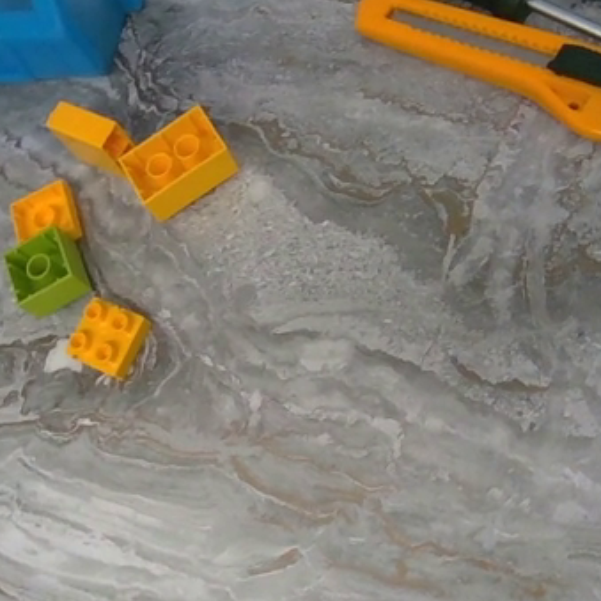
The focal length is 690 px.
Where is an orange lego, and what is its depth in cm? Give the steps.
Position in the image: (179, 163)
Opposite edges: (136, 193), (219, 138)
Size in pixels = √((219 − 136)² + (193 − 138)²) = 100 px
Real size ≈ 4.8 cm
Distance from the camera = focal length × real size ÷ size in pixels = 690 × 4.8 ÷ 100 = 33.1 cm
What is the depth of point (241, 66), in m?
0.361
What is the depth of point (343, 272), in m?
0.315
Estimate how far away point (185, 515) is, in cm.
30.6
